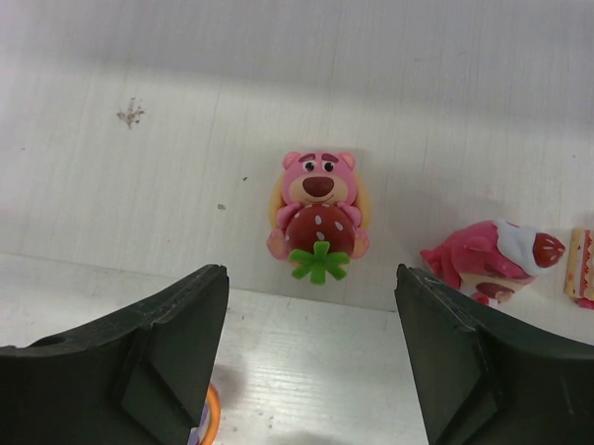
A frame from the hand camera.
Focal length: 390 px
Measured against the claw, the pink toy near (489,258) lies right.
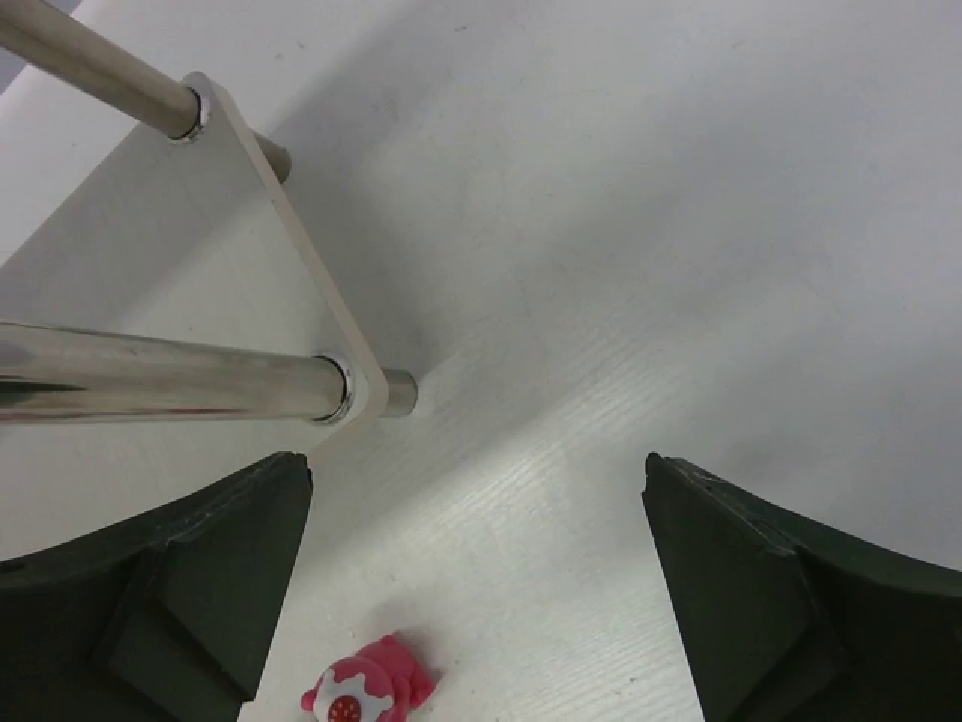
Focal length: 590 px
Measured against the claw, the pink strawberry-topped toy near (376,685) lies left.
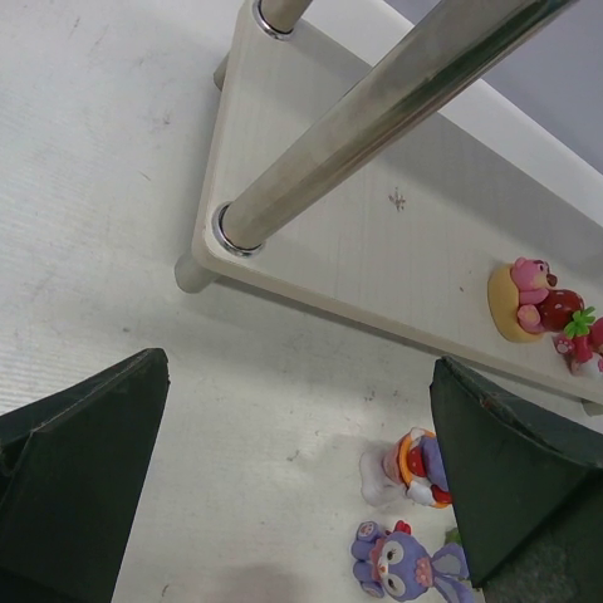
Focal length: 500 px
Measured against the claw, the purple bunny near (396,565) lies right.
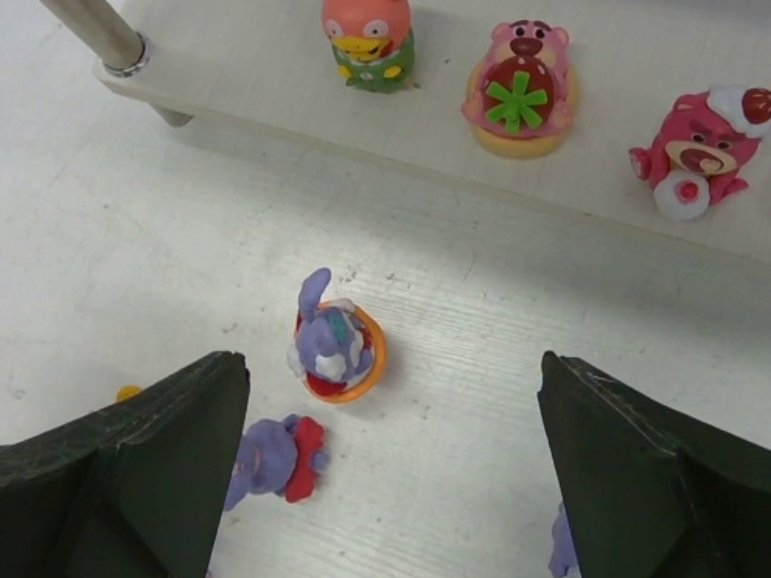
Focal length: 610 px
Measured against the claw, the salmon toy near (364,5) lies left.
